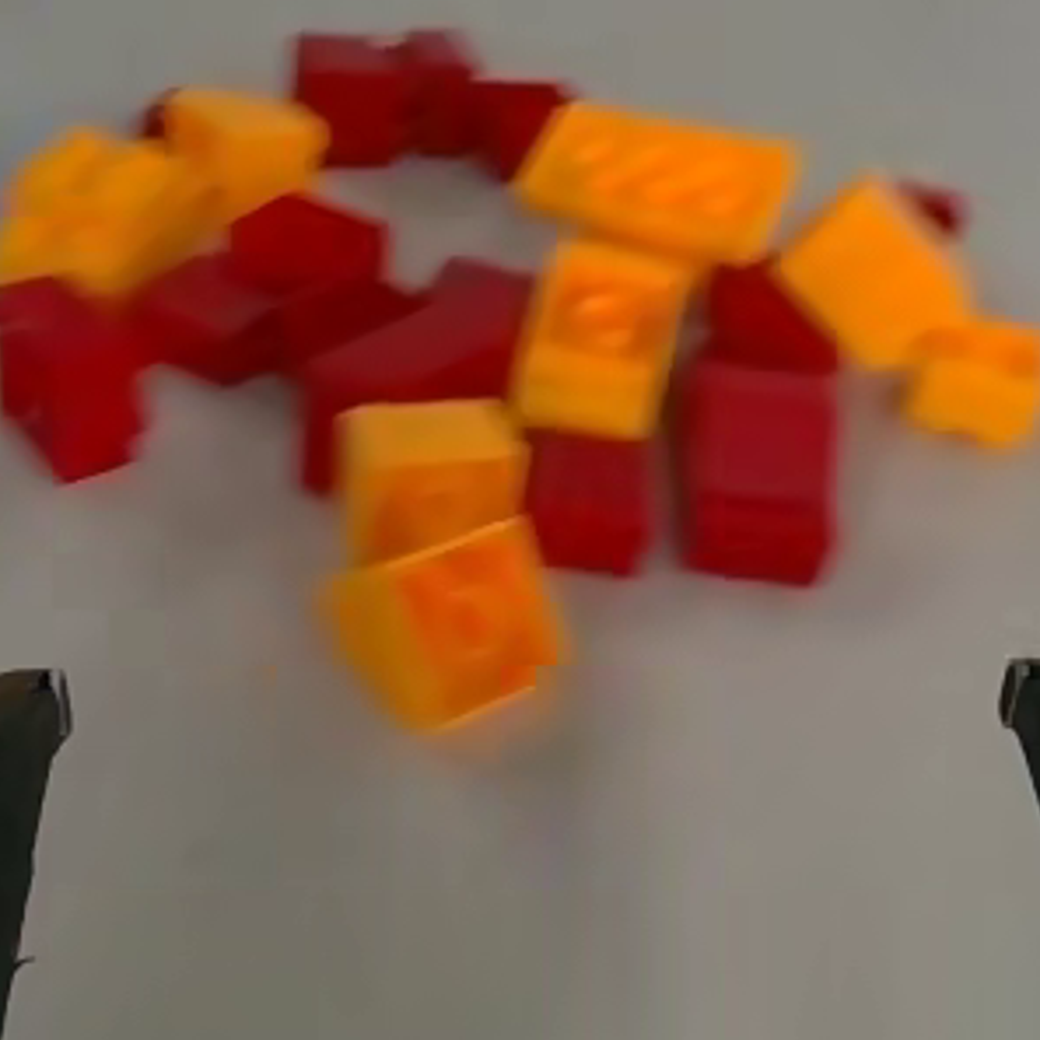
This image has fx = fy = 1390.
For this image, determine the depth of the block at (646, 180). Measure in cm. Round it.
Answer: 34 cm
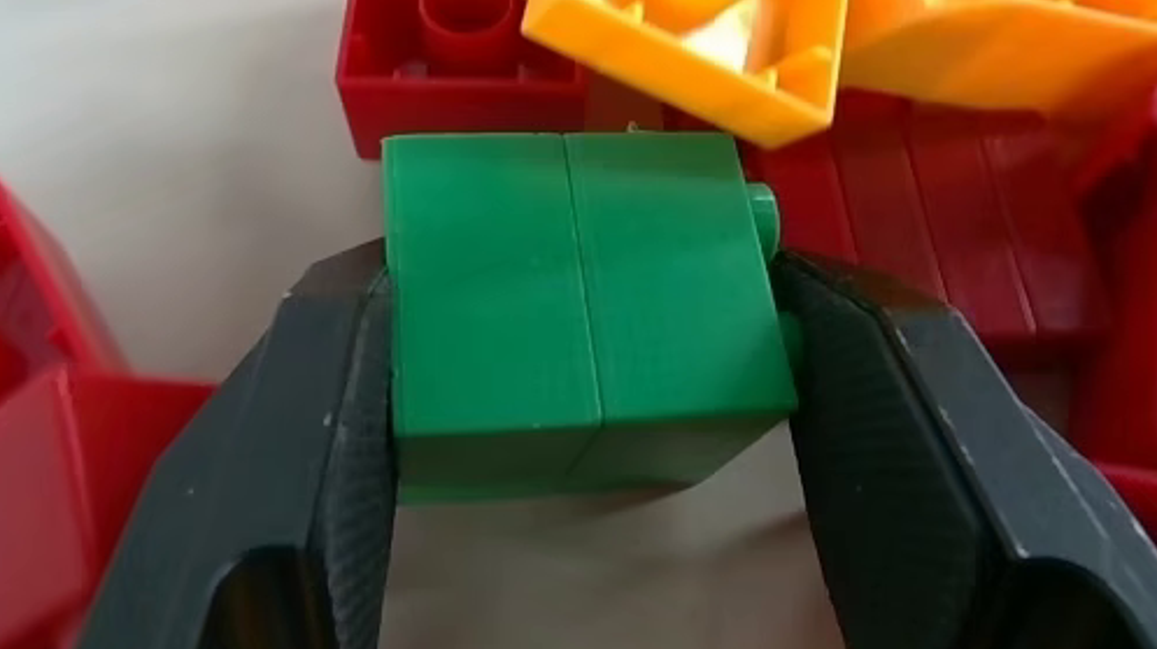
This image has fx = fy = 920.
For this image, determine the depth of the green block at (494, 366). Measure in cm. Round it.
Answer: 9 cm
